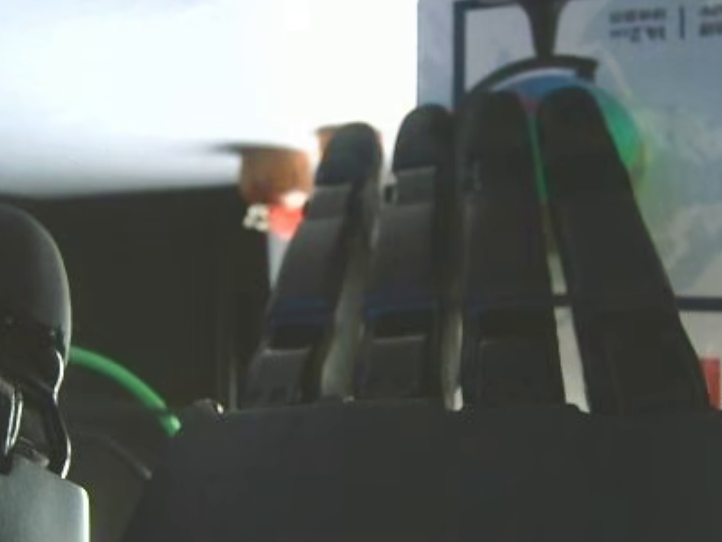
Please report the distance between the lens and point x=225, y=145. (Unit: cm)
45.1 cm
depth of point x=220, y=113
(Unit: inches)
14.4 in
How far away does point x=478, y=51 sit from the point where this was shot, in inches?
7.4 in
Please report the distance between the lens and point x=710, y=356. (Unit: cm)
16.9 cm
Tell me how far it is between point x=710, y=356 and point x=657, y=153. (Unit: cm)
5.8 cm
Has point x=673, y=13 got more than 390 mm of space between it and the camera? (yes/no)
No
